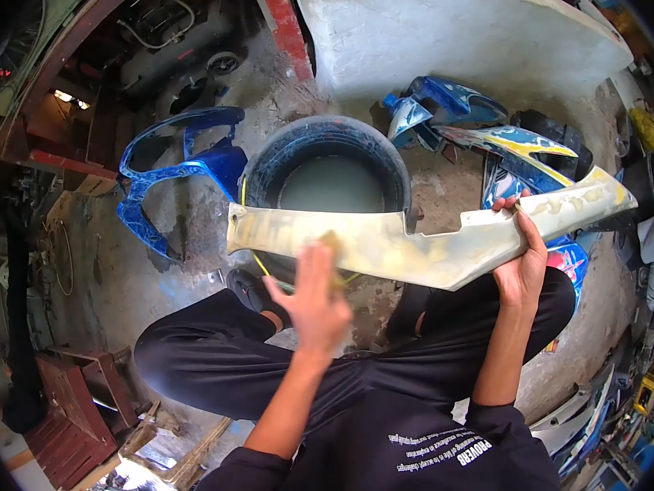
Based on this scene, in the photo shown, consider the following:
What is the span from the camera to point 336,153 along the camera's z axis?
0.601m

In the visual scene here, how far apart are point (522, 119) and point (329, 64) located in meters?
0.651

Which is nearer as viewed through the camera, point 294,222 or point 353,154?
point 294,222

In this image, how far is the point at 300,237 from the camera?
39.8 cm

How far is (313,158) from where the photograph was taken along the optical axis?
602 mm

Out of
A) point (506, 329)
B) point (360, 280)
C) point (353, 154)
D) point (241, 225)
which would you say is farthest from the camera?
point (360, 280)

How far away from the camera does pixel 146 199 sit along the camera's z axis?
807 mm

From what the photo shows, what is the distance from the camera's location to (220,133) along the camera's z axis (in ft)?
2.560

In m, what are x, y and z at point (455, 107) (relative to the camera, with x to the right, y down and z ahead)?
(0.299, -0.326, 0.469)

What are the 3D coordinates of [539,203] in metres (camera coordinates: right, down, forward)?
(0.271, -0.056, 0.231)

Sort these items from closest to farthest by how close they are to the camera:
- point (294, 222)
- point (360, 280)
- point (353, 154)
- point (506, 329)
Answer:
point (506, 329)
point (294, 222)
point (353, 154)
point (360, 280)

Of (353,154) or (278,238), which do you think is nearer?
(278,238)

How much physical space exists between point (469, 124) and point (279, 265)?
729 millimetres

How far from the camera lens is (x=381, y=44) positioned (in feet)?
1.235

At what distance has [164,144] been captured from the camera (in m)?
0.763

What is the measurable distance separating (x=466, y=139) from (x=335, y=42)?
444mm

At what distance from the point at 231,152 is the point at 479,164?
0.699 meters

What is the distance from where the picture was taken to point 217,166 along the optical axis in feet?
1.620

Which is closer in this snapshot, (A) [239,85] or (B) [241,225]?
(B) [241,225]

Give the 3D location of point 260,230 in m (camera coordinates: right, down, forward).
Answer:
(-0.119, -0.027, 0.437)

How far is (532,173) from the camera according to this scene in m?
0.509

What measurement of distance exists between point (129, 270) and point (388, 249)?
1.044 meters

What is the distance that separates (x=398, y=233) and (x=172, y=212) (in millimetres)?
836
